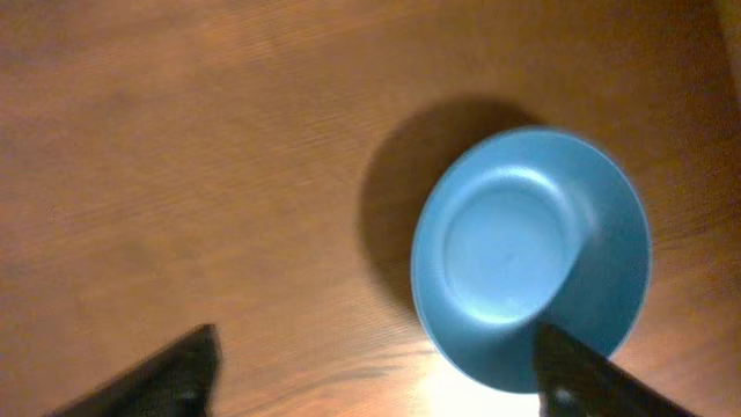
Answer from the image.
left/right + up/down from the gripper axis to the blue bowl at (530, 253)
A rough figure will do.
right: 14 cm, then down: 10 cm
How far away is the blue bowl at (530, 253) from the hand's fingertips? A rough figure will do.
28 cm
